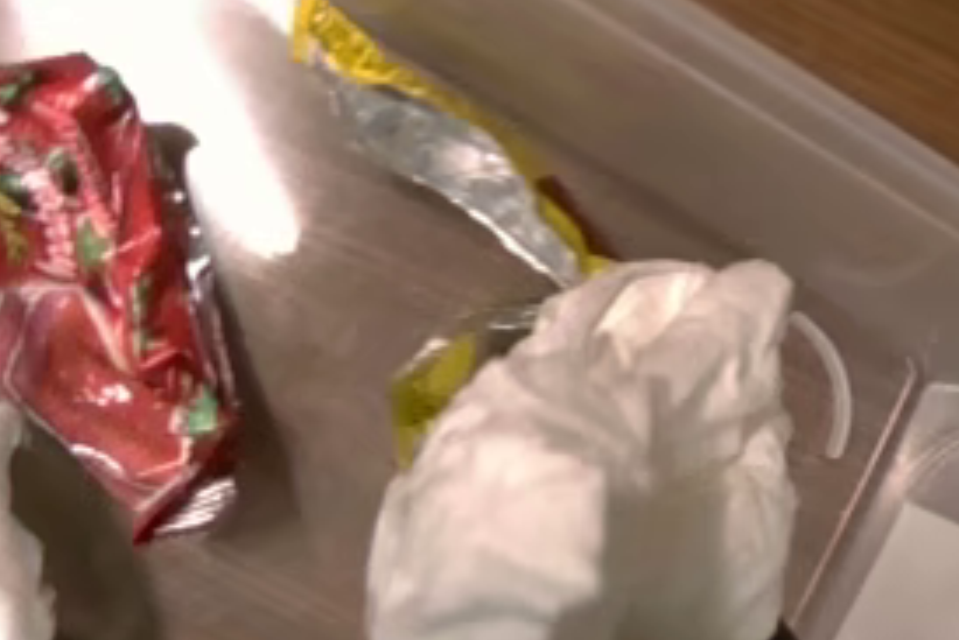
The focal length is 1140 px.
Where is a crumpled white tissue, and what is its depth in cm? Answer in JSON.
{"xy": [586, 494], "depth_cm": 7.7}
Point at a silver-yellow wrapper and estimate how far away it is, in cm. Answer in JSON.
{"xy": [435, 152], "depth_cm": 25.5}
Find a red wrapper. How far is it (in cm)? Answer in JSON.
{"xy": [71, 281], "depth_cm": 25.2}
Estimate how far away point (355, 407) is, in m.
0.276
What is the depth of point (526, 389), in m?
0.085
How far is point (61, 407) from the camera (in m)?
0.246
